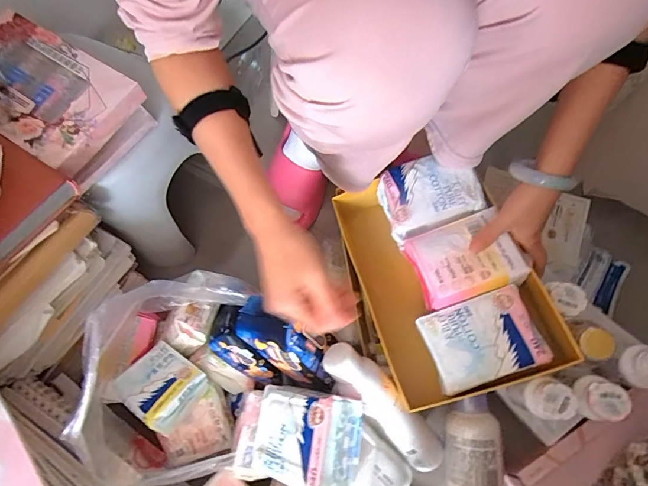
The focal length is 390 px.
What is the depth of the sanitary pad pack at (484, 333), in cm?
46.8
